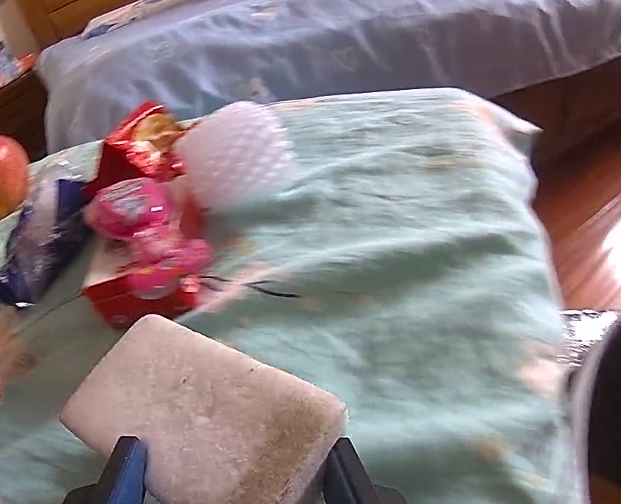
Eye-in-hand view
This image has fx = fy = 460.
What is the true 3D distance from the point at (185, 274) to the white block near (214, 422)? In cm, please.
About 8.3 centimeters
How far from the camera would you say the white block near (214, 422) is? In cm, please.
About 10.9 centimeters
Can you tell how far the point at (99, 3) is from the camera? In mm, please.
About 1961 millimeters
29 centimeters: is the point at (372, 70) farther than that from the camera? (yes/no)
Yes
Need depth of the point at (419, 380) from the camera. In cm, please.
About 15.4 centimeters
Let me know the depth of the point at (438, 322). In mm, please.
About 171 millimeters
